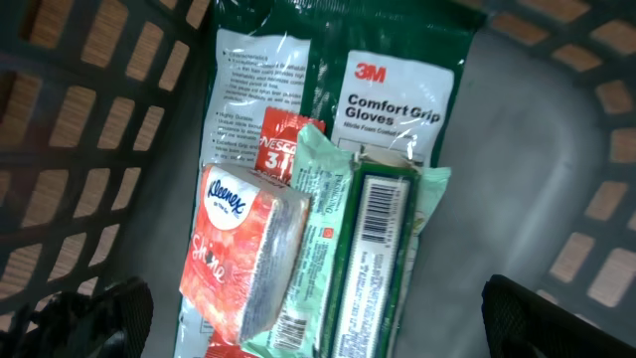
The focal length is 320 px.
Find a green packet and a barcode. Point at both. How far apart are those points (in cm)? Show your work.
Green packet: pixel (370, 263), depth ≈ 13.4 cm
Barcode: pixel (290, 332), depth ≈ 16.8 cm
Difference across the image ≈ 5.8 cm
Depth difference = 16.8 − 13.4 = 3.4 cm
Total distance = √(difference across the image² + depth difference²) = √(5.8² + 3.4²) = 6.7 cm
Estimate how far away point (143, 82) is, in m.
0.159
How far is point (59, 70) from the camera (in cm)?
12.0
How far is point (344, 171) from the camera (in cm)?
15.9
